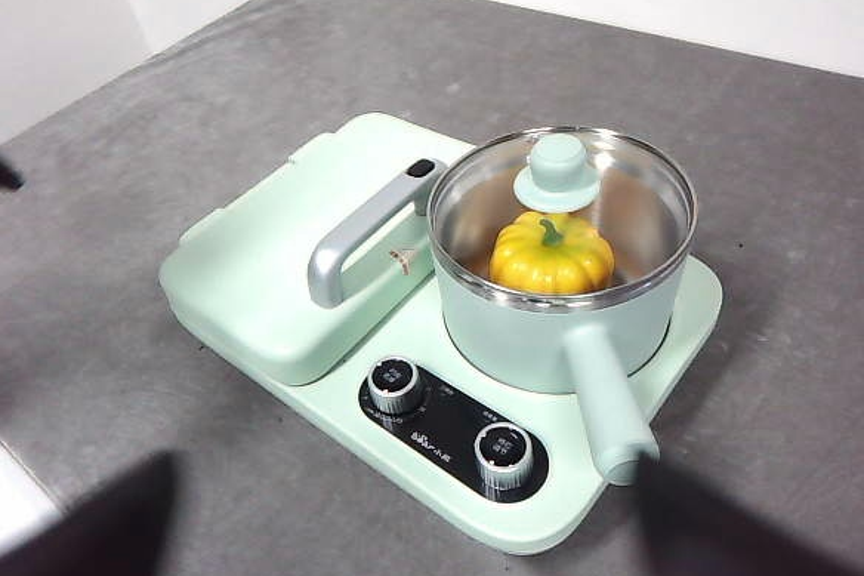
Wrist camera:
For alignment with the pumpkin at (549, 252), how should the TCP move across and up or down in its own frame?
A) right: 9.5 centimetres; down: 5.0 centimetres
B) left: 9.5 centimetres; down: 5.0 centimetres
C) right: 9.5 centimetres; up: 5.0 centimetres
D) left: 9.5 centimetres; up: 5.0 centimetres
A
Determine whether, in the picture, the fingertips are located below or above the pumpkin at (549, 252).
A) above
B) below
B
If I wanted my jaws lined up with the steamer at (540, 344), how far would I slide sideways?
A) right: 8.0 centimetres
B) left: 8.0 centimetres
A
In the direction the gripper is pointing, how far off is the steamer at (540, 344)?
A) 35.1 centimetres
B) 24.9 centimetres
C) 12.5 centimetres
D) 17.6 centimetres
B
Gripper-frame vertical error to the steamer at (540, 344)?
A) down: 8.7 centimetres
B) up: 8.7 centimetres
A
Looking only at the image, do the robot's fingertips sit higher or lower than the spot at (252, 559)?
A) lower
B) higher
B
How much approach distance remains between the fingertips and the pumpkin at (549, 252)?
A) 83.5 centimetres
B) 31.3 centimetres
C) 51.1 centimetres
B
